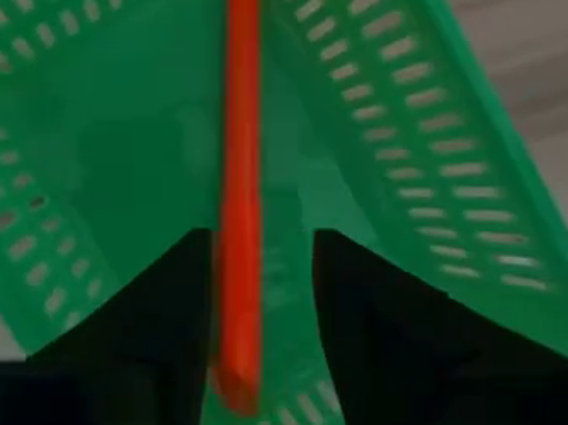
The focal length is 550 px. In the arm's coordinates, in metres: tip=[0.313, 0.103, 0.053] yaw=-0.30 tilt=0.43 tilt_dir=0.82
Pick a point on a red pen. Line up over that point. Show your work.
Red pen: pixel (242, 174)
Spot straight below the gripper: (246, 246)
Error right in the image ≈ 0.001 m
Error up in the image ≈ 0.017 m
Image right, in the arm's axes = (cos(yaw), sin(yaw)) = (cos(-0.30), sin(-0.30)) = (0.955, -0.296)
Image up, in the arm's axes = (-sin(yaw), cos(yaw)) = (0.296, 0.955)
Move = error right · image right + error up · image up = 0.001 · (0.955, -0.296) + 0.017 · (0.296, 0.955) = (0.006, 0.016) m
Goal = tip + move = (0.313, 0.103) + (0.006, 0.016) = (0.319, 0.119) m
Distance to move = √(0.006² + 0.016²) = 0.017 m
Lined up already (within 0.02 m)? 0.017 < 0.02, so yes
